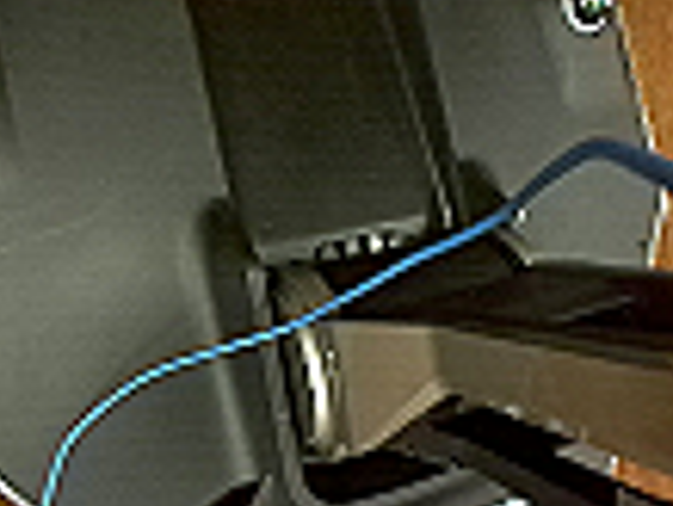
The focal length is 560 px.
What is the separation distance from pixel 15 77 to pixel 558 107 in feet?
1.417

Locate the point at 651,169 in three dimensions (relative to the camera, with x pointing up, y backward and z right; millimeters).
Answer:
(21, -137, 78)

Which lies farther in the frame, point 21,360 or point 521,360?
point 21,360

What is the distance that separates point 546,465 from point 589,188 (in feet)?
1.200

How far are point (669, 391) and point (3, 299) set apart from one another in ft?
1.157

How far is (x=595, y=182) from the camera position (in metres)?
0.514

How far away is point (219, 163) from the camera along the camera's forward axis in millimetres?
393

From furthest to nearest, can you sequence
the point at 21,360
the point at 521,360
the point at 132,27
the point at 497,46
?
the point at 497,46 → the point at 132,27 → the point at 21,360 → the point at 521,360

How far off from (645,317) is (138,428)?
29.4 centimetres

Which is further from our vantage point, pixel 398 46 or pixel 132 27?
pixel 398 46

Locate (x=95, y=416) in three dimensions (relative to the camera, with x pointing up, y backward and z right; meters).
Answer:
(-0.100, -0.345, -0.147)

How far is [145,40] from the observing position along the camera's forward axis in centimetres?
39.3

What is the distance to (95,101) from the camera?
0.377 metres

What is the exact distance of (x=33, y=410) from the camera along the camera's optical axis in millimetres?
341

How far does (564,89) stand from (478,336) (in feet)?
1.268

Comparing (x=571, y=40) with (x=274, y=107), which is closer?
(x=274, y=107)

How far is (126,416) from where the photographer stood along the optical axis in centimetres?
35.3

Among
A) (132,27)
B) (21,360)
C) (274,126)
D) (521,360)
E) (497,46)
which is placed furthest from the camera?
(497,46)

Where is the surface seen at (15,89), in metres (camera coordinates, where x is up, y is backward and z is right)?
(0.104, -0.362, -0.203)

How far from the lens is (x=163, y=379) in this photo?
0.360m

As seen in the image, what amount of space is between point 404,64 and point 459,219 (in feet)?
0.475

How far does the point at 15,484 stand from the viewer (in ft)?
1.093

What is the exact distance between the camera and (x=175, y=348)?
0.367m
